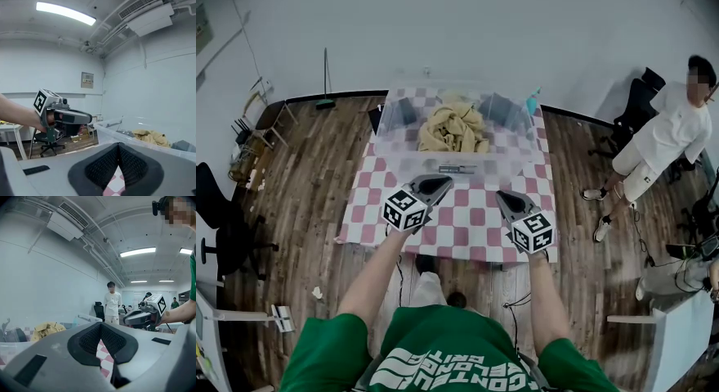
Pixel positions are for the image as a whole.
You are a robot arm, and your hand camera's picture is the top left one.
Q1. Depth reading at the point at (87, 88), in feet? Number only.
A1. 9.3

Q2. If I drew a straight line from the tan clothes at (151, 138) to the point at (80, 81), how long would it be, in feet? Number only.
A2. 8.7

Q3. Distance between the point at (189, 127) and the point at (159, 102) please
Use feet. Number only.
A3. 3.9

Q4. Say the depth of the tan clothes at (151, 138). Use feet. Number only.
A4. 1.2

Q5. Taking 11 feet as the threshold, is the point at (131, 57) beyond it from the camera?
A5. No.

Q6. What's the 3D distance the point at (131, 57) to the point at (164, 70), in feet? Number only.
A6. 3.4

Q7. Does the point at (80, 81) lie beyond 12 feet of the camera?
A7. No.

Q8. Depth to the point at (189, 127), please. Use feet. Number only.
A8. 0.9

